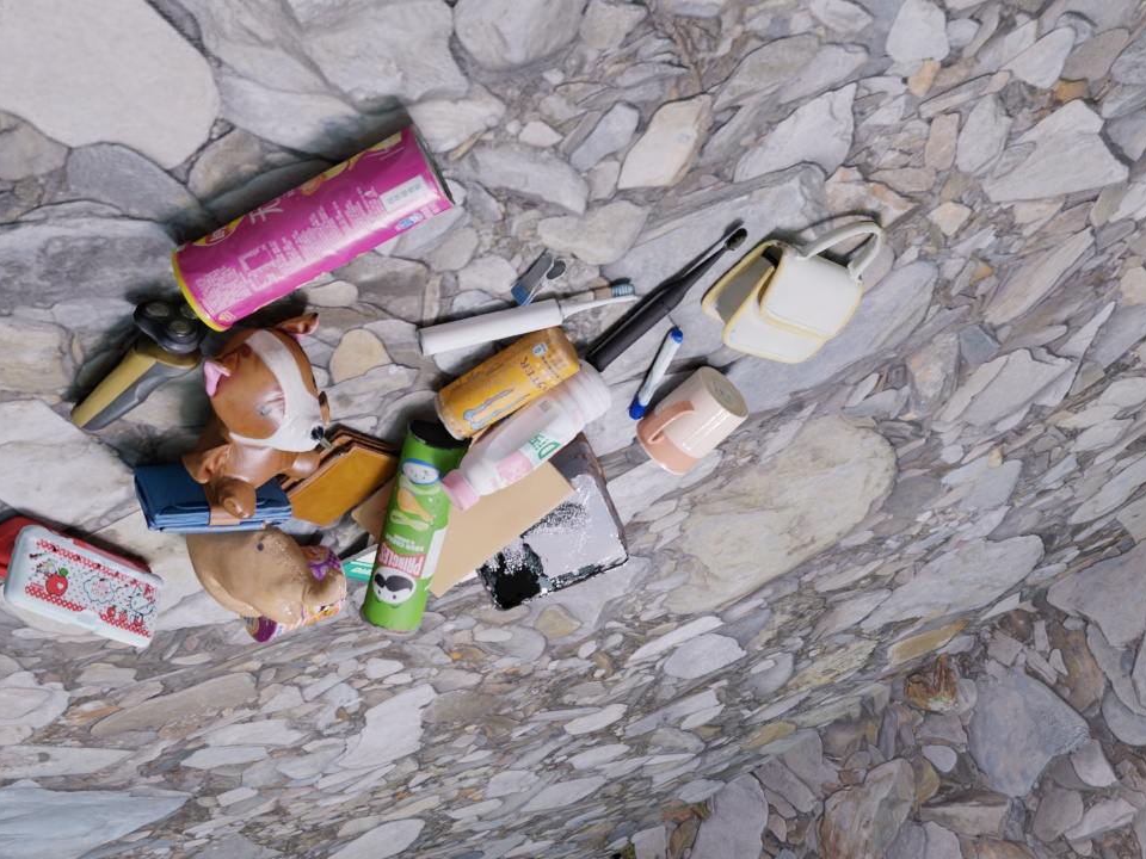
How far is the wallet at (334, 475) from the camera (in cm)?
116.4
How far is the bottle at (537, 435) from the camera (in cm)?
112.9
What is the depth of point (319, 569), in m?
1.22
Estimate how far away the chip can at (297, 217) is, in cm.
83.9
